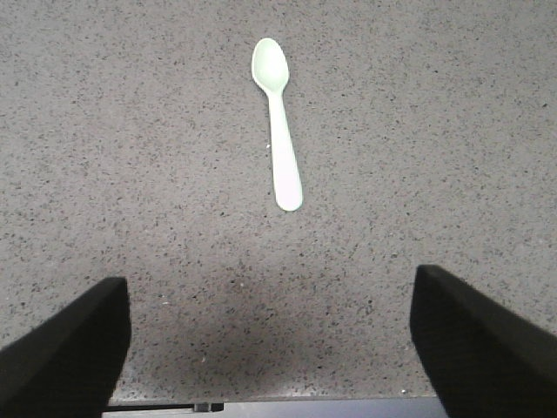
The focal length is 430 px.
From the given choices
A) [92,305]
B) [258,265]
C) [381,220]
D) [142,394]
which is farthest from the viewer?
[381,220]

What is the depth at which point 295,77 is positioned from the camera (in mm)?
386

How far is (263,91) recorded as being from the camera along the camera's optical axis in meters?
0.374

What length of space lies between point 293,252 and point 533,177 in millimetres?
224

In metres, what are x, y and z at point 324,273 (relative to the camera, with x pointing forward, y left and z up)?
(0.321, -0.041, -0.062)

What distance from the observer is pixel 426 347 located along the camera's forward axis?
4.42 inches

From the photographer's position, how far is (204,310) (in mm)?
301

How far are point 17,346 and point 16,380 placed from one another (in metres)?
0.014

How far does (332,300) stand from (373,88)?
0.639 feet

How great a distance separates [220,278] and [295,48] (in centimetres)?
22.1

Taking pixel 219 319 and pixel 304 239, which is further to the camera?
pixel 304 239

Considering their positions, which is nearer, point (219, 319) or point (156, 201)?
point (219, 319)

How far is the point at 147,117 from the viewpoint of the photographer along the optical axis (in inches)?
13.84

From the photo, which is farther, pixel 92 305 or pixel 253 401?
pixel 253 401

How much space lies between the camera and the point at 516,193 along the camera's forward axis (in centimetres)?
36.8

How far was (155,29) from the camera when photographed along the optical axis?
386 mm

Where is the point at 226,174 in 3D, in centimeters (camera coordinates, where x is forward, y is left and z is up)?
(34.1, 3.4, 1.2)

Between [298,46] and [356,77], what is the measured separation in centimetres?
6.0

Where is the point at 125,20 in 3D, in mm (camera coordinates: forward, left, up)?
(386, 128, 151)

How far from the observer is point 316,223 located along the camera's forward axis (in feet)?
1.101

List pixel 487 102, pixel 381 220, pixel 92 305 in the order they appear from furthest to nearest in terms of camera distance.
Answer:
pixel 487 102 > pixel 381 220 > pixel 92 305

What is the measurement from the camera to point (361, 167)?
35.9 centimetres

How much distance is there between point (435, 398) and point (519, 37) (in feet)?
1.167
